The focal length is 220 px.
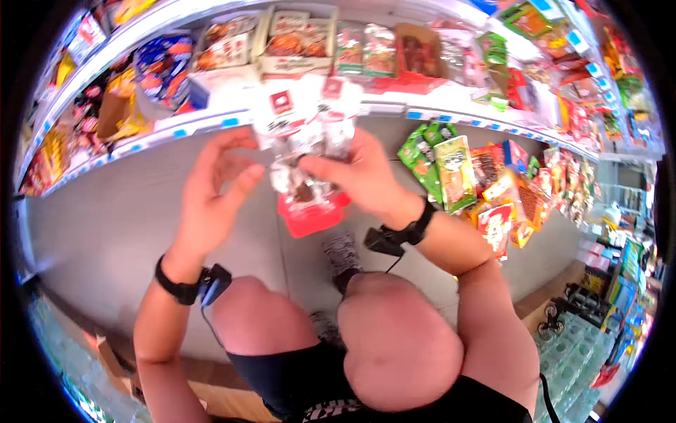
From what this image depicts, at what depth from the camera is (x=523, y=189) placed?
683 mm

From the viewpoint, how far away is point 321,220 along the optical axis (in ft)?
0.887

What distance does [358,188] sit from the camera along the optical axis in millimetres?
246

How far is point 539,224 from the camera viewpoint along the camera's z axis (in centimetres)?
67.8

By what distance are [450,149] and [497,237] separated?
0.393 m

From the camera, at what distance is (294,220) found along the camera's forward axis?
26.4 centimetres

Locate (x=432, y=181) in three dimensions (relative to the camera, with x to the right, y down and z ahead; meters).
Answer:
(0.290, -0.085, 0.657)

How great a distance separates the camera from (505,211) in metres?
0.642

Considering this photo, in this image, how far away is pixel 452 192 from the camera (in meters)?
0.676

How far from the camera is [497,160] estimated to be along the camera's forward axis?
0.705 meters

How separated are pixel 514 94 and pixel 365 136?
65.2cm

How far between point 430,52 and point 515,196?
2.013 feet

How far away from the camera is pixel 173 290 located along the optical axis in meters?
0.196

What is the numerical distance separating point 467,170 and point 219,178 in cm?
73.4

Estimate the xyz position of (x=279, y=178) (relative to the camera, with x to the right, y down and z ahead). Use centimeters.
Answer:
(-7.4, -3.3, 24.5)

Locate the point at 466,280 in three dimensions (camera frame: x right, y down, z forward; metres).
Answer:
(0.209, 0.125, 0.307)
